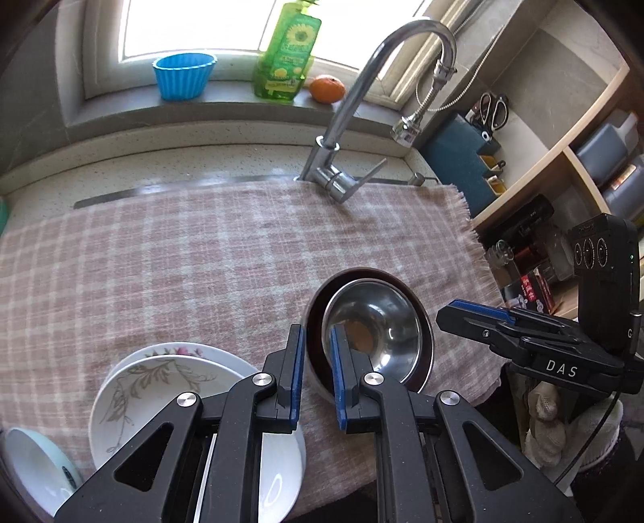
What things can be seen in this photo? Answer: There are bowls, a checked cloth, a faucet, a bottle, a fruit, scissors, shelves and black gripper arms.
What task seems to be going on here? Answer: Handling bowls by the sink
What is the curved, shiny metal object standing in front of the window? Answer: It is a kitchen faucet.
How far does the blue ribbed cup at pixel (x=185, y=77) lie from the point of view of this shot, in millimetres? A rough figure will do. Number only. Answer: 260
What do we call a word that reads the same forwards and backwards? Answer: It is called a palindrome.
